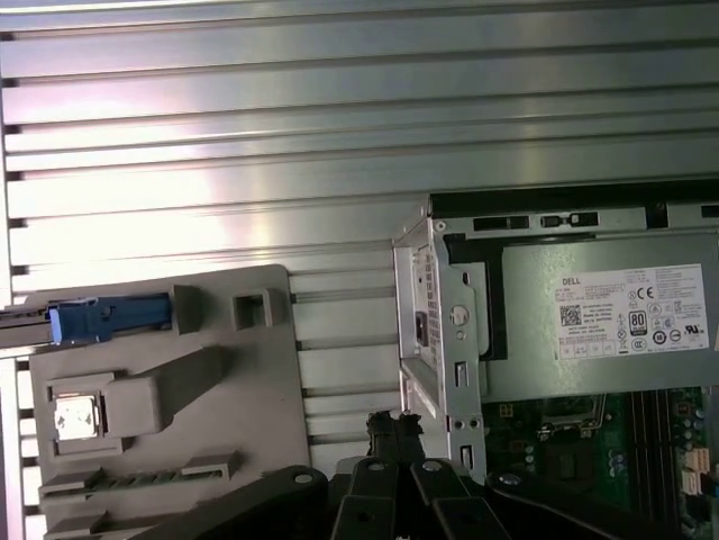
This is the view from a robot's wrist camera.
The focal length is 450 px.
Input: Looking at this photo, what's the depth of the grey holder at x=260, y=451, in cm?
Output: Looks like 36.3 cm.
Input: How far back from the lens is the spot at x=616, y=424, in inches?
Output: Maybe 14.1 in.
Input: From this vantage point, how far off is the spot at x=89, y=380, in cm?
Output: Approximately 35.1 cm.
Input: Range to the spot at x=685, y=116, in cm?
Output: It's roughly 38.3 cm from the lens.
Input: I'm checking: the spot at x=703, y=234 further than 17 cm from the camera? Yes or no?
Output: yes
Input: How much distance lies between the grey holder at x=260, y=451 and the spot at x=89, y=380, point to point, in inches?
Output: approx 5.8 in
